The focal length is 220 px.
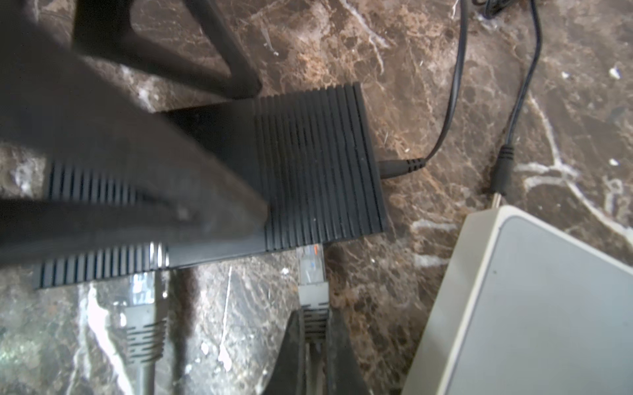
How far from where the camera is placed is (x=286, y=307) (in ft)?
0.354

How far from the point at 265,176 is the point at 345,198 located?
0.034 meters

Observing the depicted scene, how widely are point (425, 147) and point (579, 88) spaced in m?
0.105

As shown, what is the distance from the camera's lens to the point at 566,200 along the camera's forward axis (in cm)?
12.0

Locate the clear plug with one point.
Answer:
[310, 265]

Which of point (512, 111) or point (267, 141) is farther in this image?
point (512, 111)

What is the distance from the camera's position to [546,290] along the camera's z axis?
8.9cm

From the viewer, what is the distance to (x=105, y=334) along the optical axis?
105 mm

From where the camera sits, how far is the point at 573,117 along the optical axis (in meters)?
0.130

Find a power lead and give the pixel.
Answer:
(401, 167)

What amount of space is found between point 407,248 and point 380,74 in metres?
0.097

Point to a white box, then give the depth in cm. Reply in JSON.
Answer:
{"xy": [548, 308], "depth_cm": 8.8}

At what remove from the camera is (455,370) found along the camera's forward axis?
8.3 cm

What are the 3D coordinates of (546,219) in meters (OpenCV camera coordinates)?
(0.122, 0.012, 0.118)

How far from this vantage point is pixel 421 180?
0.121m

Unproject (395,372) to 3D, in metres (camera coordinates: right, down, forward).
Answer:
(0.036, 0.077, 0.102)

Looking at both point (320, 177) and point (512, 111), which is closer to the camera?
point (320, 177)

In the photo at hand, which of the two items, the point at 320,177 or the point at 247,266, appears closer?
the point at 320,177

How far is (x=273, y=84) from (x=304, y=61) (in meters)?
0.024

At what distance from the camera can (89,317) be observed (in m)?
0.107
